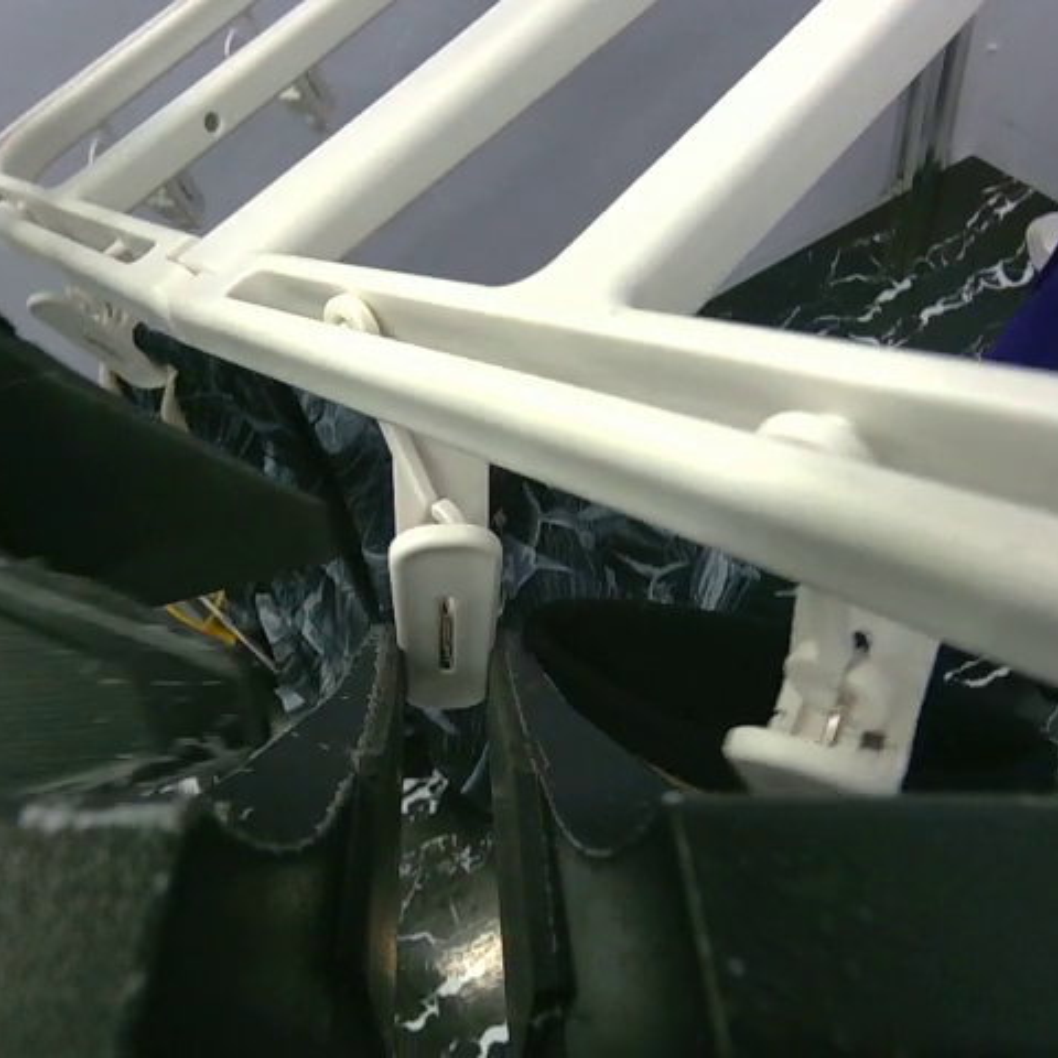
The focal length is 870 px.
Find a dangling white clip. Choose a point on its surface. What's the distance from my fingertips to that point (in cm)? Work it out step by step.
Where the fingertips would meet: at (448, 651), depth ≈ 14.9 cm
Dangling white clip: at (446, 556), depth ≈ 11.8 cm
Ahead = object depth - fingertip depth = 11.8 - 14.9 = -3.1 cm
Right of the fingertips ≈ 0.0 cm
Down from the fingertips ≈ -1.7 cm
Total distance = sqrt(ahead^2 + right^2 + down^2) = sqrt((-3.1)^2 + 0.0^2 + (-1.7)^2) = 3.5 cm
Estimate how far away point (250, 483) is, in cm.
17.1
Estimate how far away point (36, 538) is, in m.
0.175
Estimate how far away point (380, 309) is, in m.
0.118
